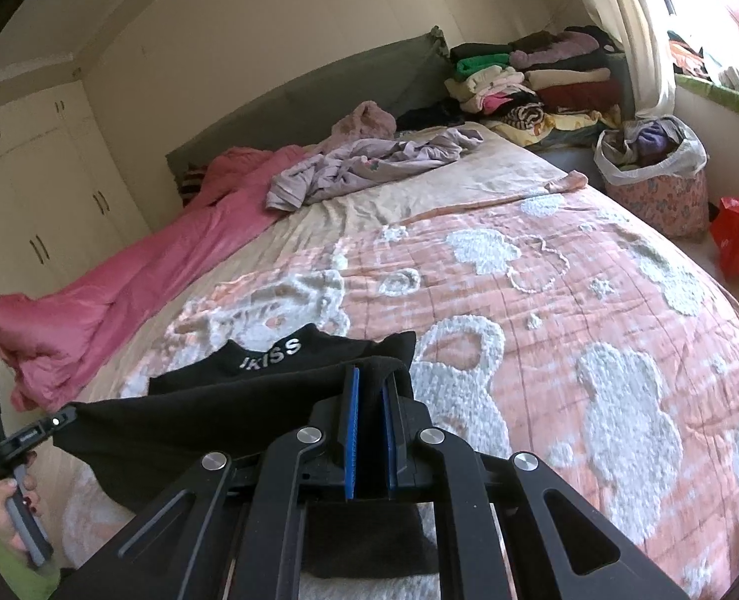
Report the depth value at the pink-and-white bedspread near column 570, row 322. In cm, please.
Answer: 25.3 centimeters
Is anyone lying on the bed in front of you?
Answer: No, nobody is.
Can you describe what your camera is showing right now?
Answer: Black gripper arms are handling a dark garment on a bed with a pink and white cover, with rumpled fabric and a pile of folded clothes further back.
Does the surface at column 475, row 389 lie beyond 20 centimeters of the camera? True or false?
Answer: true
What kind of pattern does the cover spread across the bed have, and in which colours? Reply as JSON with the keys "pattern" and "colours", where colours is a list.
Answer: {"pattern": "fluffy raised shapes on a plain background", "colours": ["pink", "white"]}
